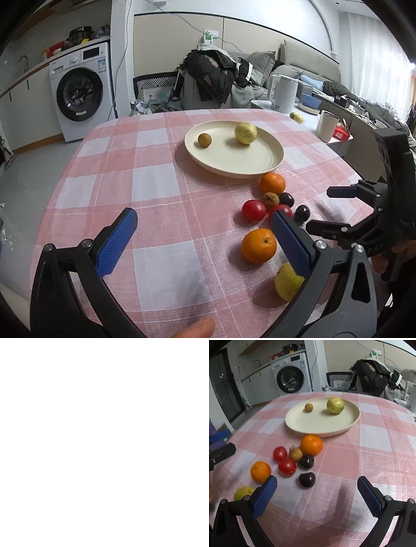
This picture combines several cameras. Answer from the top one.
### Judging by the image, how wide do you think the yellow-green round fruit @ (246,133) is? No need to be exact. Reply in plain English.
A grasp on the yellow-green round fruit @ (246,133) requires a jaw opening of about 2 inches.

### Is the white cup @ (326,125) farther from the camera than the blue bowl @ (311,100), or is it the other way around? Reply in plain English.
Of the pair the white cup @ (326,125) and the blue bowl @ (311,100), the one farther out is the blue bowl.

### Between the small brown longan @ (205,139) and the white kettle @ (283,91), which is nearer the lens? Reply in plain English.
In this photo, of the white kettle @ (283,91) and the small brown longan @ (205,139), the one closer to the camera is the small brown longan.

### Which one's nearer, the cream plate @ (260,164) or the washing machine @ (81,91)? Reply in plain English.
Between the cream plate @ (260,164) and the washing machine @ (81,91), the one closer to the camera is the cream plate.

